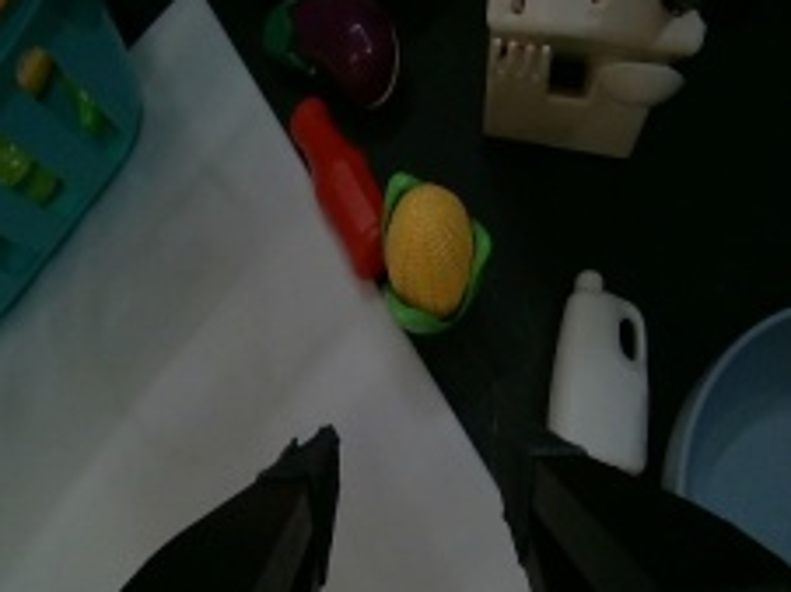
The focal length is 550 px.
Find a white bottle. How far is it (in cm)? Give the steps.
Location: (596, 373)
Edge pixels: (554, 373), (645, 373)
Size in the image = 645 − 554 = 91 px
Real size ≈ 3.6 cm
Depth = focal length × real size / size in the image = 550 × 3.6 / 91 = 21.8 cm
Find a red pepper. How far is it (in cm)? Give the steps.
Location: (348, 173)
Edge pixels: (318, 202), (372, 175)
Size in the image = √((372 − 318)² + (202 − 175)²) = 60 px
Real size ≈ 2.6 cm
Depth = focal length × real size / size in the image = 550 × 2.6 / 60 = 23.8 cm
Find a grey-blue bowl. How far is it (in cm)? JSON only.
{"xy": [764, 460], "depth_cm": 22.3}
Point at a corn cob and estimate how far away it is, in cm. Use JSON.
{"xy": [428, 250], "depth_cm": 19.0}
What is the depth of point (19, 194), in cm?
23.7
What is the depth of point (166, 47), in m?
0.284
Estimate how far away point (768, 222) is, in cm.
23.1
